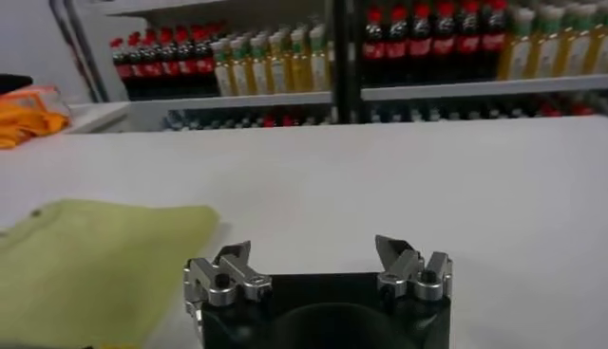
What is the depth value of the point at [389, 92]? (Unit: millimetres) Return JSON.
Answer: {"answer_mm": 1049}
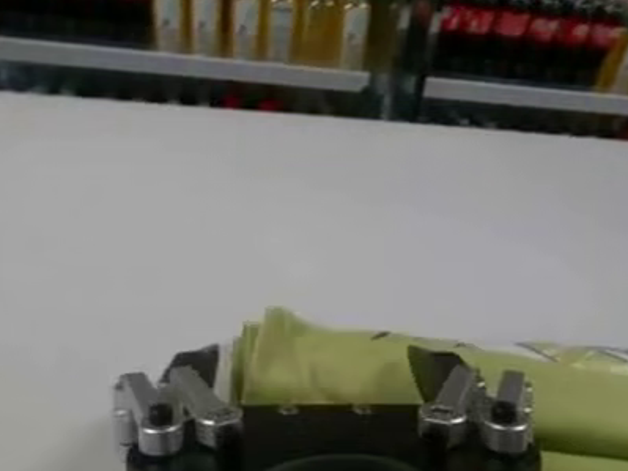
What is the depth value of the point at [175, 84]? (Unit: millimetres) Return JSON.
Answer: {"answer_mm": 1182}
